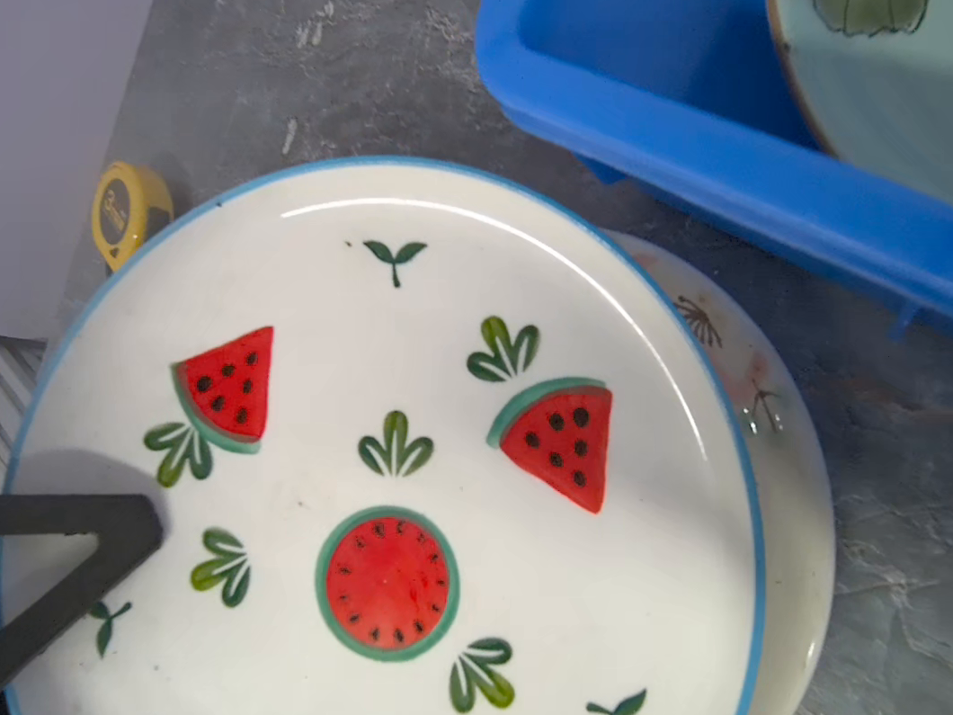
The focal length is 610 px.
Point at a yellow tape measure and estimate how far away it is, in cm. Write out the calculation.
Position in the image: (131, 203)
Endpoints: (93, 237), (159, 176)
Size in the image = √((159 - 93)² + (237 - 176)²) = 90 px
Physical size ≈ 5.4 cm
Depth = focal length × physical size / size in the image = 610 × 5.4 / 90 = 36.6 cm
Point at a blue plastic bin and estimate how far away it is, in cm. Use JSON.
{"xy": [610, 87], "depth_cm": 12.4}
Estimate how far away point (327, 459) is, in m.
0.177
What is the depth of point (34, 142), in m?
0.415
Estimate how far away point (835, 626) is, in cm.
18.5
